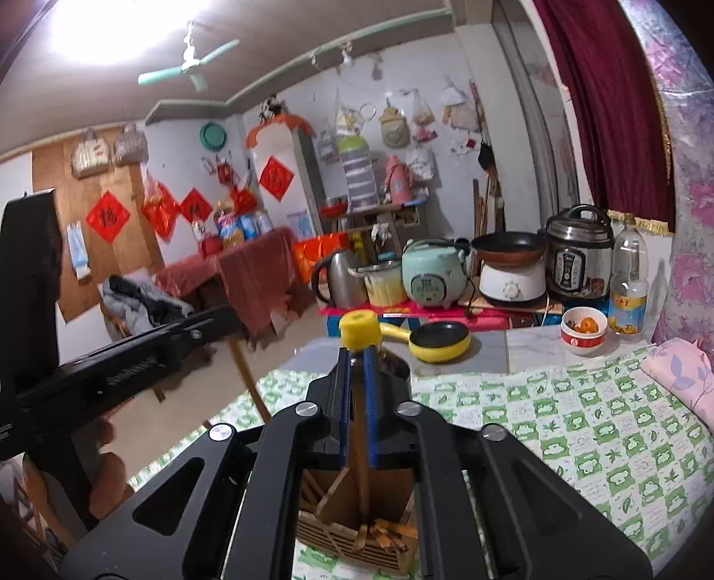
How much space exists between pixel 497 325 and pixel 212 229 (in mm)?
1772

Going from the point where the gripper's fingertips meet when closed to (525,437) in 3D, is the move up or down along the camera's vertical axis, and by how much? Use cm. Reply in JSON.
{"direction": "down", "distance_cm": 19.4}

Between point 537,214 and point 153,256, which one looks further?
point 153,256

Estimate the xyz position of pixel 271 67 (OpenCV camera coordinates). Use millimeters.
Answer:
(-761, -1932, 1771)

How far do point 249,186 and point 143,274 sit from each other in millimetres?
1542

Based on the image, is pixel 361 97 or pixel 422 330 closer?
pixel 422 330

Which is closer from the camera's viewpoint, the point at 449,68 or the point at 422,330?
the point at 422,330

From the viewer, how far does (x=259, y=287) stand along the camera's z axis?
1838 mm

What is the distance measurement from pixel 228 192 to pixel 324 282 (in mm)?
2293

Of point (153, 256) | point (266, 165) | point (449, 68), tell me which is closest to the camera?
point (449, 68)

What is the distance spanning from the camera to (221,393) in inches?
56.31

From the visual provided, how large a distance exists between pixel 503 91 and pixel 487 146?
499 mm

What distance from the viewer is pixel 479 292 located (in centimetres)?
86.8

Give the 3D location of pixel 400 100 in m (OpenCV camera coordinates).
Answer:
(0.371, -1.600, 1.969)

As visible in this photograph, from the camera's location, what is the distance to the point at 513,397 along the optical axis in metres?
0.402

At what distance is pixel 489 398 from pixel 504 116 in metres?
2.051

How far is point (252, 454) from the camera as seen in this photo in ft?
0.203

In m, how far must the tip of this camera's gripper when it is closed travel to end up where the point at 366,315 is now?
0.094

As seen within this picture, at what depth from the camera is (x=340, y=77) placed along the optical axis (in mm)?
2052

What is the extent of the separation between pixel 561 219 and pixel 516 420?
663 millimetres

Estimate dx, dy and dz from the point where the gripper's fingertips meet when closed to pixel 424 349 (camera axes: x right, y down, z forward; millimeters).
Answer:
(150, 107, 469)

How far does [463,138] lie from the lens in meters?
1.908

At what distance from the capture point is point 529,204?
1753mm

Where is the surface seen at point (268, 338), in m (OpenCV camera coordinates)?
(-0.703, 0.420, 2.061)

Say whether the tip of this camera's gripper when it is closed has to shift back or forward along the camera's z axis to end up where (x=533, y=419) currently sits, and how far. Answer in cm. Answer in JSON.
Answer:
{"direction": "forward", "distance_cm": 20.9}

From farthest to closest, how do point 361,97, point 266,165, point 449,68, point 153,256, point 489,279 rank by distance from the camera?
point 266,165 > point 361,97 > point 153,256 > point 449,68 > point 489,279

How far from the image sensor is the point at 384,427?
71mm
